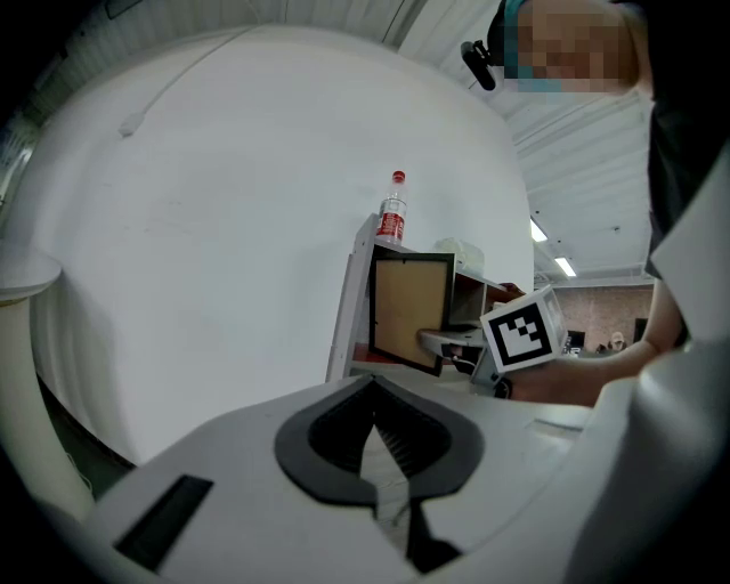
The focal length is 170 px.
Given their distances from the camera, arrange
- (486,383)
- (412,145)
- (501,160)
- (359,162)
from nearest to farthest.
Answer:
(486,383) → (359,162) → (412,145) → (501,160)

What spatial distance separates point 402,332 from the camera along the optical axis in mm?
297

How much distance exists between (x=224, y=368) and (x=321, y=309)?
10.85 inches

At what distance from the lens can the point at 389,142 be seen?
1.477ft

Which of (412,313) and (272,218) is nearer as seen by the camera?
(412,313)

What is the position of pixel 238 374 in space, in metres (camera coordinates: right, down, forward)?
(-0.298, 0.195, 0.323)

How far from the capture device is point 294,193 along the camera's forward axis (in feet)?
1.205

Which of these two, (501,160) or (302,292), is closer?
(302,292)

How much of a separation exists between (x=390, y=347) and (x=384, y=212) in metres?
0.286

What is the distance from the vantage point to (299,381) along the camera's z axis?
36.6 cm

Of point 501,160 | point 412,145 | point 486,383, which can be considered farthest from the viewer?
point 501,160

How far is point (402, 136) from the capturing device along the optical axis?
0.466 metres

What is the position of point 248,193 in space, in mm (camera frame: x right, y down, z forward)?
(-286, -235, 333)

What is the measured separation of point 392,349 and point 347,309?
0.115 m

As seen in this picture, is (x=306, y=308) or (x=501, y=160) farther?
(x=501, y=160)

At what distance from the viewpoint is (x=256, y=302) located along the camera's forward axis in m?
0.342

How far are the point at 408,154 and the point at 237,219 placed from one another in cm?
54.0

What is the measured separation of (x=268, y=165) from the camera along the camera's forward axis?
0.346 meters

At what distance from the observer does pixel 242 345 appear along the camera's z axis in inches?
12.98

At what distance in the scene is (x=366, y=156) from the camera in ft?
1.394

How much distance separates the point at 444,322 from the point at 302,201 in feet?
1.312

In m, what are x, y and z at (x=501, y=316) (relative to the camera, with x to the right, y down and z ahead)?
(0.134, 0.026, 0.146)

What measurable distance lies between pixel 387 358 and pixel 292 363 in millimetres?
218
